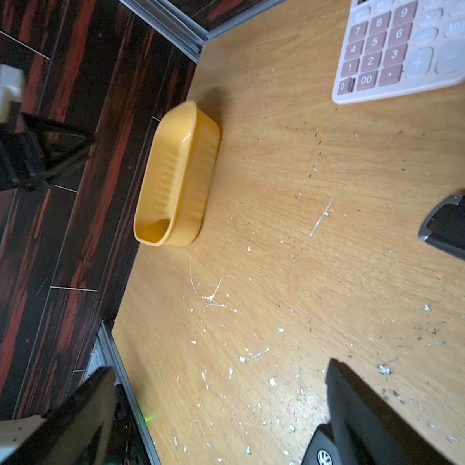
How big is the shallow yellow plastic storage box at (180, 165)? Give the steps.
Actual size ~ 22.7 cm
Endpoints: (162, 244), (195, 103)
Size in the image = sqrt((195 - 162)**2 + (244 - 103)**2) = 145 px
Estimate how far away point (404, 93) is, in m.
0.24
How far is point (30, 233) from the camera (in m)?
0.58
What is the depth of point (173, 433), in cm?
39.7
